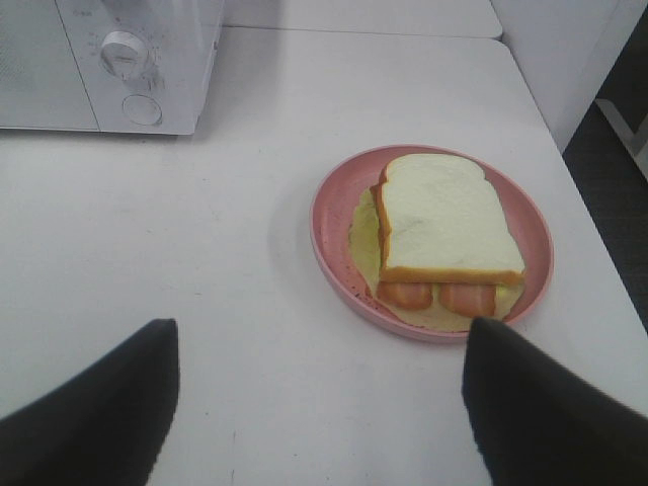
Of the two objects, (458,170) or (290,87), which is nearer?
(458,170)

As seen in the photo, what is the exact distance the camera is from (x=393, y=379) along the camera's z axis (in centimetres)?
37.5

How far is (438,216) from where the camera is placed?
1.342ft

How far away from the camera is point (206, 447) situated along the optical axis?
0.34m

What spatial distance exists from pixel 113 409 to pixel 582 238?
0.48 meters

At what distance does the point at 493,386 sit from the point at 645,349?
37.7 cm

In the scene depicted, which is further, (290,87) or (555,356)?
(290,87)

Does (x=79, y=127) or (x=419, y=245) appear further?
(x=79, y=127)

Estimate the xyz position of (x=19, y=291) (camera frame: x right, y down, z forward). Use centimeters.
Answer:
(-24.2, 5.4, 40.6)

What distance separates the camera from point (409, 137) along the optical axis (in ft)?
1.84

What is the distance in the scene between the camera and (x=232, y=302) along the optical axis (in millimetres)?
410

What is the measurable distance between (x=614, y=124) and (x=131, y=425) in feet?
6.80

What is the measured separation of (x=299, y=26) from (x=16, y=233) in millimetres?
447

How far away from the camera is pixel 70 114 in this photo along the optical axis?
1.622 ft

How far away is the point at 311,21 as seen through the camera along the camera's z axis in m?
0.71

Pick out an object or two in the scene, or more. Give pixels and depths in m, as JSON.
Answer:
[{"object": "pink plate", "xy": [334, 254], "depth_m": 0.433}]

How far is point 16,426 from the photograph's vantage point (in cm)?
7.3

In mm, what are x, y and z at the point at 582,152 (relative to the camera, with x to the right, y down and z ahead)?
(879, -239, 1732)
